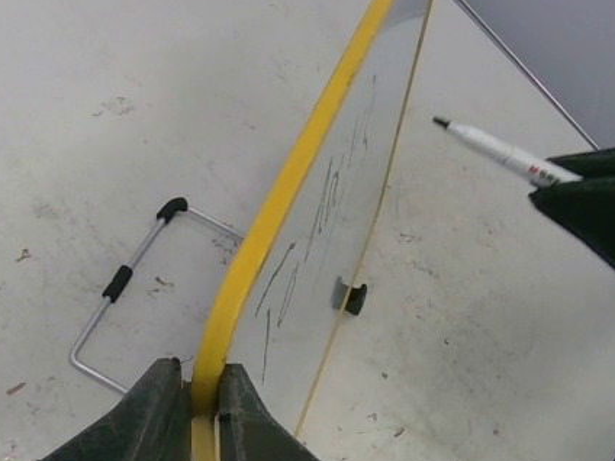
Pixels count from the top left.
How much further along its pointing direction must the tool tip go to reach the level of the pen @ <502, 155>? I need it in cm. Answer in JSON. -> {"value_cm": 14.1}
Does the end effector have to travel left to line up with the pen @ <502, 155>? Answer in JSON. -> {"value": false}
